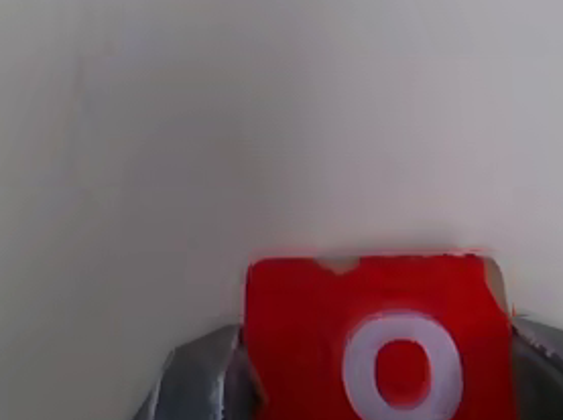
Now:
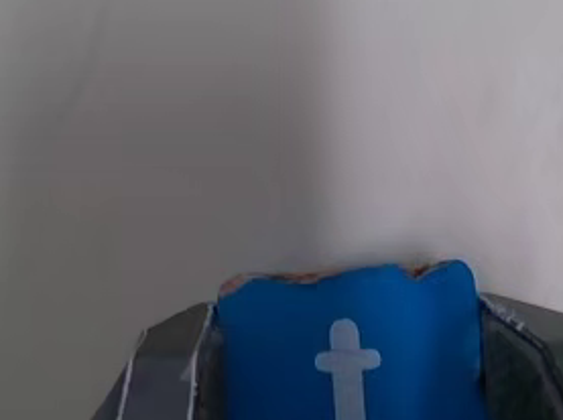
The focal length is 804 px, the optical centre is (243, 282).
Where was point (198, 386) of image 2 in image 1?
on the gripper
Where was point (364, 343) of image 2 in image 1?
moved
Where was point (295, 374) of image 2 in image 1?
moved
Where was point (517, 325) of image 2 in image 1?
on the gripper
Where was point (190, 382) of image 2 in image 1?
on the gripper
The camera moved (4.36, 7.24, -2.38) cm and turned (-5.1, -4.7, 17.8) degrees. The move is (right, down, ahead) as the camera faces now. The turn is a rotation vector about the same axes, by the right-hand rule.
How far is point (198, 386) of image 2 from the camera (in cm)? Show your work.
Same point in image 1: it moves with the camera, so can't triangulate
Estimated depth: about 7.9 cm
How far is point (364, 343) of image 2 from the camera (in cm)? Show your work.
Same point in image 1: it moved, so can't triangulate
Estimated depth: about 9.7 cm
